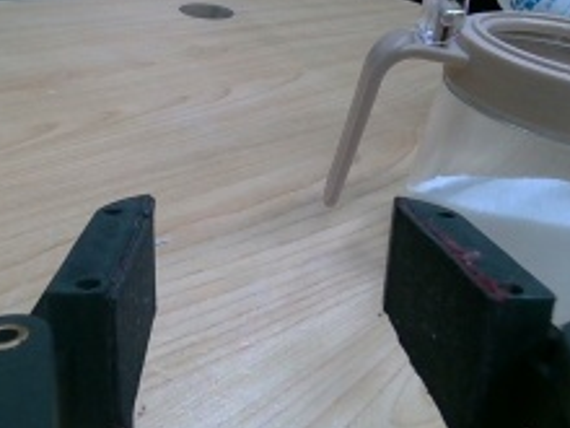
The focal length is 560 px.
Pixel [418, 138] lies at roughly 34 centimeters from the camera.
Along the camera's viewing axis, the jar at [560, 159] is 18 centimeters out.
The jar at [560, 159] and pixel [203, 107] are 21 centimeters apart.
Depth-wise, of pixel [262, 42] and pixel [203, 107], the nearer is pixel [203, 107].
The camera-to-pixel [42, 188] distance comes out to 24 centimeters.
